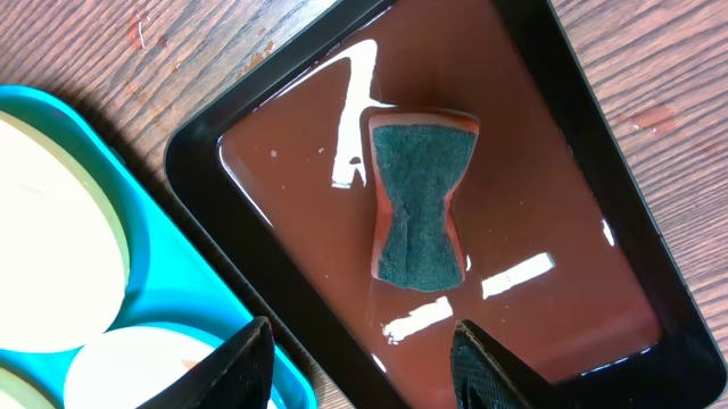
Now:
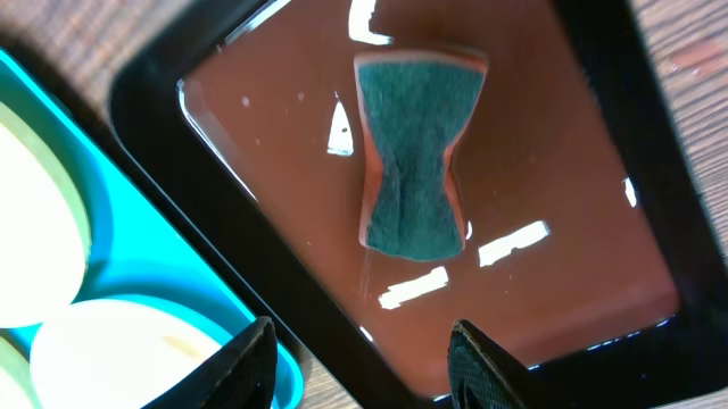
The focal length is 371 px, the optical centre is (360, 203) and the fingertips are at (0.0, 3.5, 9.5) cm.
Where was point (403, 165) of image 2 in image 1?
[410, 209]
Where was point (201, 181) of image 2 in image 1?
[232, 219]
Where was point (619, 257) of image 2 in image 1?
[604, 289]
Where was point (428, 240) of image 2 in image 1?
[432, 273]
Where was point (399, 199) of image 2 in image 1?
[407, 237]
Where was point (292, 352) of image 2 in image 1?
[306, 376]
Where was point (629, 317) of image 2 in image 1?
[618, 344]
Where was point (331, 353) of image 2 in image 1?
[343, 377]
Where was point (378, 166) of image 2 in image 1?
[388, 209]
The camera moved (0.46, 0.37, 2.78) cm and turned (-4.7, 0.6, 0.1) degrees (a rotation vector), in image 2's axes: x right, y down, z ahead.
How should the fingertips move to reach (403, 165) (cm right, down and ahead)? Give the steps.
Match in image 1: (410, 209)
Lens distortion: small
Corrected for the turn = (410, 209) rotated by (4.7, -0.6, -0.1) degrees = (406, 178)
Shift in y = 178 - 165 = 13 px
Pixels from centre = 178 - 203 = -25 px
Depth = (focal length * move down - pixels from centre * move ahead) / shift = (371 * 0.37 - (-25) * 2.78) / 13 = (137.27 - (-69.5)) / 13 = 206.77 / 13 = 15.9 cm
Right of the camera = (x - centre x) * depth / focal length = (403 - 360) * 15.9 / 371 = 1.8 cm
Down from the camera = (y - centre y) * depth / focal length = (165 - 203) * 15.9 / 371 = -1.6 cm
Offset = (right, down, depth) - fingertips = (1.8, -1.6, 15.9) - (0.0, 3.5, 9.5) = (1.8, -5.1, 6.4) cm
Between the fingers? no
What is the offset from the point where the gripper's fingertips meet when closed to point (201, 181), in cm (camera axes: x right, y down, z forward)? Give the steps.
Match in image 1: (232, 219)
Lens distortion: small
Corrected for the turn = (232, 219) rotated by (4.7, -0.6, -0.1) degrees = (228, 189)
Shift in x = 228 - 201 = 27 px
Pixels from centre = 228 - 360 = -132 px
Depth = (focal length * move right - pixels from centre * move ahead) / shift = (371 * 0.46 - (-132) * 2.78) / 27 = (170.66 - (-366.96)) / 27 = 537.62 / 27 = 19.9 cm
Right of the camera = (x - centre x) * depth / focal length = (201 - 360) * 19.9 / 371 = -8.5 cm
Down from the camera = (y - centre y) * depth / focal length = (181 - 203) * 19.9 / 371 = -1.2 cm
Offset = (right, down, depth) - fingertips = (-8.5, -1.2, 19.9) - (0.0, 3.5, 9.5) = (-8.5, -4.7, 10.4) cm
Between the fingers? no
